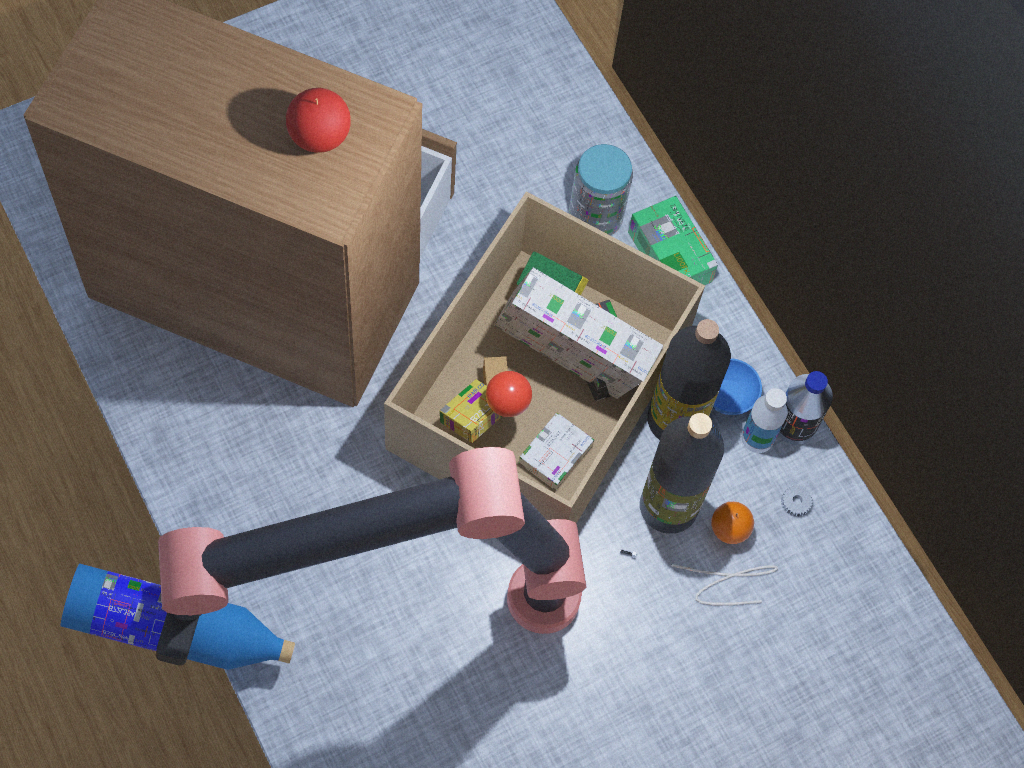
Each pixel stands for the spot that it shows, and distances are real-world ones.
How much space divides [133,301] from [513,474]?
2.661 feet

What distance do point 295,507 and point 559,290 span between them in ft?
1.64

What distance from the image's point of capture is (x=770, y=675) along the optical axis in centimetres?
256.2

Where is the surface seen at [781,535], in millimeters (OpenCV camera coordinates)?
(396, 222, 2649)

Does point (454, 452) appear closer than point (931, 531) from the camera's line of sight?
Yes

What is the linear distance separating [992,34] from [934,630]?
845mm

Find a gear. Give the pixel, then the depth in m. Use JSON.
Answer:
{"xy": [800, 495], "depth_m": 2.664}

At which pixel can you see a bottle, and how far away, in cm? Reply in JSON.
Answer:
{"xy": [765, 421], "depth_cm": 260.2}

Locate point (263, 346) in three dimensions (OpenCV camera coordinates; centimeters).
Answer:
(-36.2, -5.5, 262.9)

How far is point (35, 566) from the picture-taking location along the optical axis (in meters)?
3.27

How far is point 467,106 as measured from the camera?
292.2 cm

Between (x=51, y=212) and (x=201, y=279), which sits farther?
(x=51, y=212)

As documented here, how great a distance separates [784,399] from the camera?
2575mm

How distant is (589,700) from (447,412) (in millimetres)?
457

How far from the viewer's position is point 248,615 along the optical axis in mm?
2465

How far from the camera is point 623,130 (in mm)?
2920

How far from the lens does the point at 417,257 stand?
8.840 feet

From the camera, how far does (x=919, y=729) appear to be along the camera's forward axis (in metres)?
2.54
